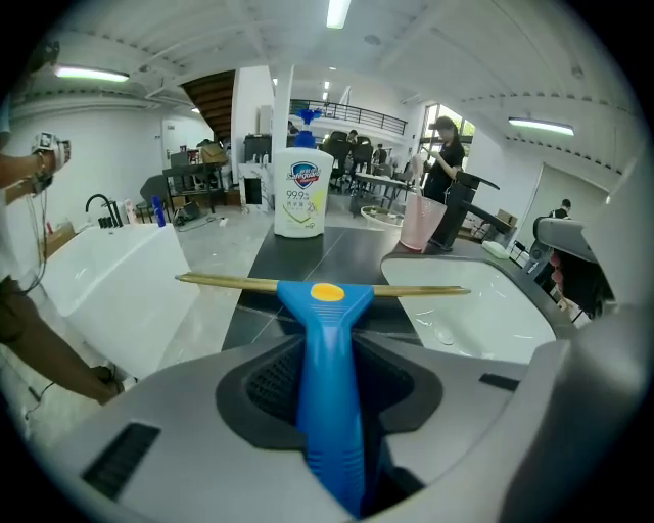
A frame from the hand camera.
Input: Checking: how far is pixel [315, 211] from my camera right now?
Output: Estimated at 27 centimeters.
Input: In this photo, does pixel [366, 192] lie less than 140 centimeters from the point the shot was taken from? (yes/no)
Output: no
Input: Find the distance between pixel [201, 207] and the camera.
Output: Approximately 284 centimeters.
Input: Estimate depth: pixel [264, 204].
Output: 262 centimeters or so.
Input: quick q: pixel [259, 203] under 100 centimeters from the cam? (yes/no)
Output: no
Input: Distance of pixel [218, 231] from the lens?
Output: Approximately 209 centimeters.
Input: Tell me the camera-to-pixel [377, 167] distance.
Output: Roughly 310 centimeters from the viewpoint.
